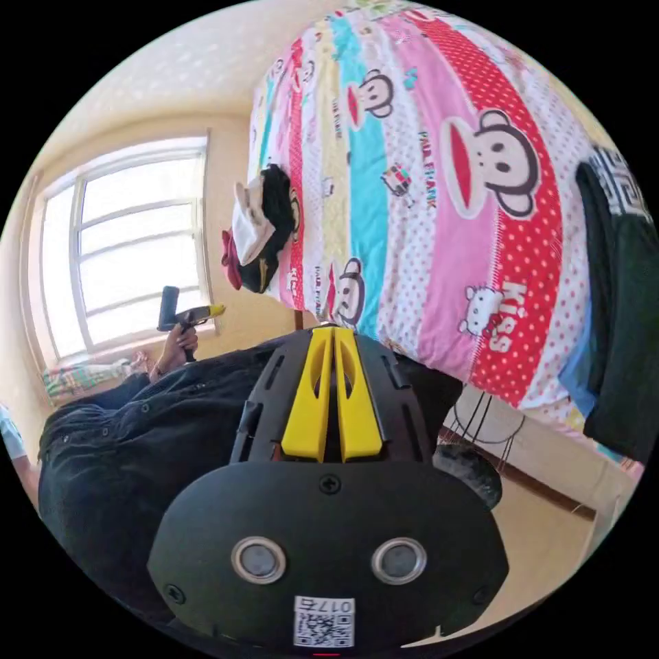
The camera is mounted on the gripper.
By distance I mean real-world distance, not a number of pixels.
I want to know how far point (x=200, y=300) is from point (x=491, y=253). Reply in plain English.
Somewhere around 211.1 cm.
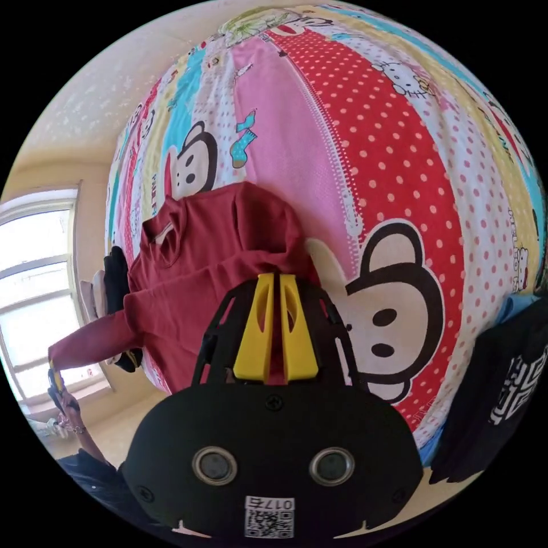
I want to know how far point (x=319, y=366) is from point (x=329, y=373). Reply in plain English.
Somewhere around 0.5 cm.
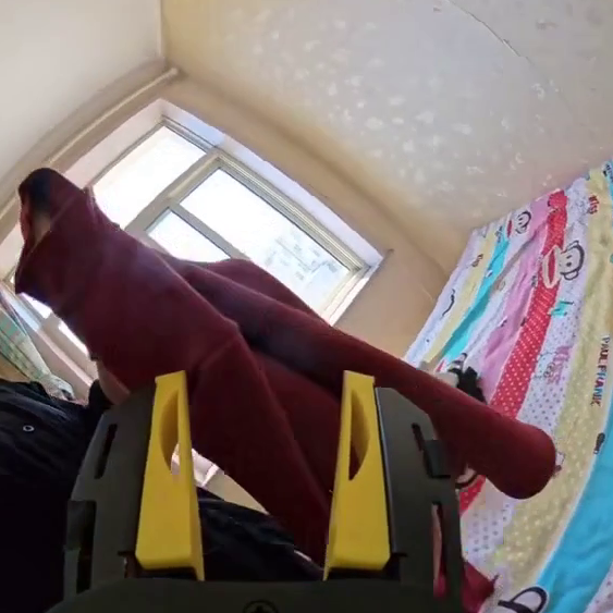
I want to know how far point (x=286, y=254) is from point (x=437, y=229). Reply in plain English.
Somewhere around 108.5 cm.
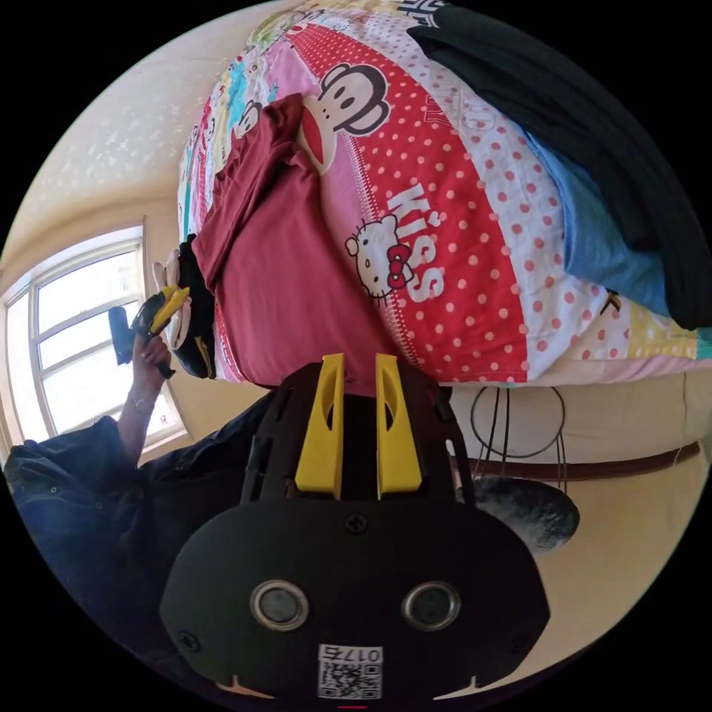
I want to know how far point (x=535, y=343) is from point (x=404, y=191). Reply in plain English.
Somewhere around 18.7 cm.
